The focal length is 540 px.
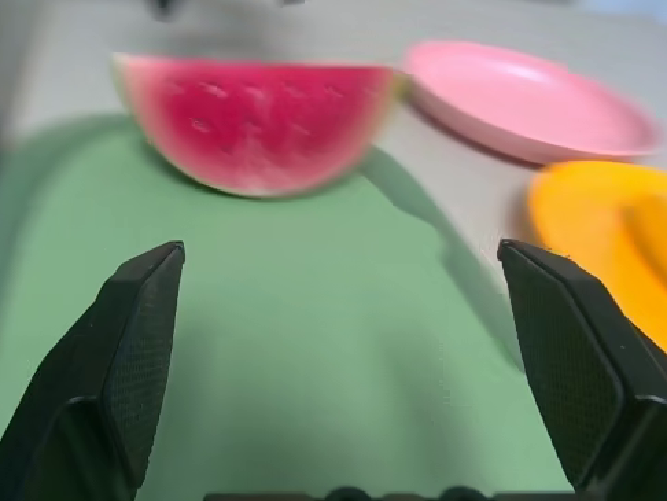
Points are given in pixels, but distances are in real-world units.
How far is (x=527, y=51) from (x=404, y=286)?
44.9 cm

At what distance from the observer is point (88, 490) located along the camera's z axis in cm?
8.1

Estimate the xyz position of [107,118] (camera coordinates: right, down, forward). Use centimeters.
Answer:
(-11.8, -6.9, 27.2)

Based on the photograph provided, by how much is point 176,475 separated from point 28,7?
101.1cm

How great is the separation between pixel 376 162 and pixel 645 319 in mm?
148

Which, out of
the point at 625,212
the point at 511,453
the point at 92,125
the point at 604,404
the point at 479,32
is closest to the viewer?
the point at 604,404

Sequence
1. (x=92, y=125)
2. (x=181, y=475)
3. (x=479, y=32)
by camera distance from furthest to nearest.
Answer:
1. (x=479, y=32)
2. (x=92, y=125)
3. (x=181, y=475)

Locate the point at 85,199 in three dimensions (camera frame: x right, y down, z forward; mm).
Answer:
(-105, -21, 220)

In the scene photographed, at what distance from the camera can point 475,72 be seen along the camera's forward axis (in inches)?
17.69

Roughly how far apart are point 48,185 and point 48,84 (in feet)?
0.35

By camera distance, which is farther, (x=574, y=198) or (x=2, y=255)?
(x=574, y=198)

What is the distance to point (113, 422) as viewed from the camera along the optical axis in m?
0.08

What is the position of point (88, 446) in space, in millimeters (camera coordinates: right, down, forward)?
(-37, 29, 79)

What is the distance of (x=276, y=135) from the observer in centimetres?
23.0

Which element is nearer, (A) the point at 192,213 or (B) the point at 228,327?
(B) the point at 228,327

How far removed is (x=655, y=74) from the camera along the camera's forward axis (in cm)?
60.7

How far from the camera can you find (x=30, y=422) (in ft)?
0.23

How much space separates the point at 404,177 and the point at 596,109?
230 mm

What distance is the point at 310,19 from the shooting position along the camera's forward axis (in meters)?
0.49

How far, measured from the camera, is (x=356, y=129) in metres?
0.24

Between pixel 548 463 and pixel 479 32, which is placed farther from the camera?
pixel 479 32

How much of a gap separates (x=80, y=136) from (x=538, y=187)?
0.773 feet

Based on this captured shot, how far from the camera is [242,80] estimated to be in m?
0.22
